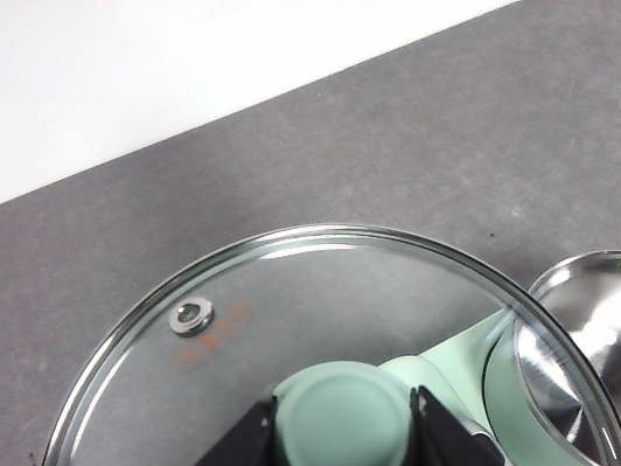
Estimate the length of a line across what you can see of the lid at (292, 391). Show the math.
Real span ≈ 15.3 cm
Edges: (71, 391), (602, 391)
Span in the image = 602 − 71 = 531 px
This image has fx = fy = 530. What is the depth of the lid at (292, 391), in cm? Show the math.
Depth = focal length × real span / span in the image = 530 × 15.3 / 531 = 15.3 cm
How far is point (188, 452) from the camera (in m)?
0.150
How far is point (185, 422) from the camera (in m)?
0.153
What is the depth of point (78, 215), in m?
0.545
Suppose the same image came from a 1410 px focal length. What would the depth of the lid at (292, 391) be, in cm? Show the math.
Depth = focal length × real span / span in the image = 1410 × 15.3 / 531 = 40.6 cm
